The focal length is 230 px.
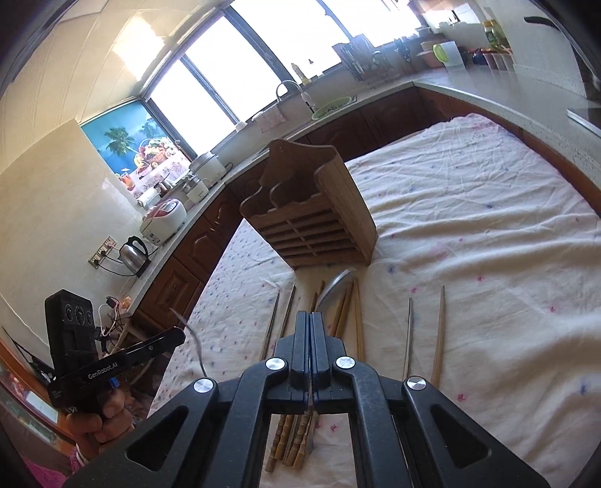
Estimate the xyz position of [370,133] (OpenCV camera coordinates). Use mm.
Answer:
(377, -713, 1154)

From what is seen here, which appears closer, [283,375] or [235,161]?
[283,375]

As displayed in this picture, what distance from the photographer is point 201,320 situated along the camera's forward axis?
45.2 centimetres

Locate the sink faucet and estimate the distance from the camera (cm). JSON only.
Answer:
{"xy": [306, 97], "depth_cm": 140.5}

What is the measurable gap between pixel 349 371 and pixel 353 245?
0.219 meters

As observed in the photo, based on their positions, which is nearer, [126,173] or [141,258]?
[141,258]

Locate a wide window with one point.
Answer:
[240, 71]

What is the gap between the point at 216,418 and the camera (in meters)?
0.058

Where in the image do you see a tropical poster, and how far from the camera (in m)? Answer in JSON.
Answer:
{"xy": [127, 146], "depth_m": 1.516}

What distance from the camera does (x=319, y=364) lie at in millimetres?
80

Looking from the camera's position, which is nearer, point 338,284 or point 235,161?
point 338,284

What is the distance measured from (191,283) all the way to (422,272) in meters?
1.225

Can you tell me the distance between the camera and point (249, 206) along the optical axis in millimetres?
329

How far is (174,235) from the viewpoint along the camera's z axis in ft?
4.112

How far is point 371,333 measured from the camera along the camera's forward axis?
0.227 meters

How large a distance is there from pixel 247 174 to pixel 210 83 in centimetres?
124.3

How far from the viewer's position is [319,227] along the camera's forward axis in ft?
0.928

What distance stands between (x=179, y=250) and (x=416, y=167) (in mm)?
1214

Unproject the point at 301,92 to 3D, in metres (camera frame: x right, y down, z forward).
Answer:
(-0.028, -1.215, 1.392)

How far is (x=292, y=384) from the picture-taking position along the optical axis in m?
0.074
